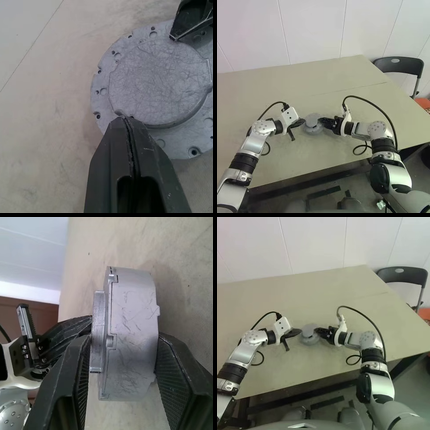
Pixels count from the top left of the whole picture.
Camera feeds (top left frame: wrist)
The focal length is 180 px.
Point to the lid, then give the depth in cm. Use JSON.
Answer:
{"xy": [161, 84], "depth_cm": 10.9}

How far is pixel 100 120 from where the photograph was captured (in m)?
0.123

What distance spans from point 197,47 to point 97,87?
0.076 m

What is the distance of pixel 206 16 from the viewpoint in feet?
0.377

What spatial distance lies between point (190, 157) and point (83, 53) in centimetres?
18.2

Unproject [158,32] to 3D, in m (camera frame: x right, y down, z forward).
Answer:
(0.038, -0.055, 0.128)

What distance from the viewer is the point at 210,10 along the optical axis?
114 millimetres

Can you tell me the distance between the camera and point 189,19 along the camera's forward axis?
11.9cm

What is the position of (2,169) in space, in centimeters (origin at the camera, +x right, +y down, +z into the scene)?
(-10.8, 6.5, 18.2)

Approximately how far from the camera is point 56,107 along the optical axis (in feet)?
0.645

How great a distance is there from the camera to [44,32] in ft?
0.973

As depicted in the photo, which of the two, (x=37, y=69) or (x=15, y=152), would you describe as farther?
(x=37, y=69)

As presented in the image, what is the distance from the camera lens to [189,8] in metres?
0.121

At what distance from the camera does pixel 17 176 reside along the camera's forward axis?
0.560ft

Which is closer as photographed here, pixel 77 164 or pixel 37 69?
pixel 77 164

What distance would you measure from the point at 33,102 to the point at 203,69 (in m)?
0.184

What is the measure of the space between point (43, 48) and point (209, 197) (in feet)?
0.896

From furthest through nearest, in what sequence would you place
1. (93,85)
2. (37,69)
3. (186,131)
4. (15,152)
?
(37,69) → (15,152) → (93,85) → (186,131)
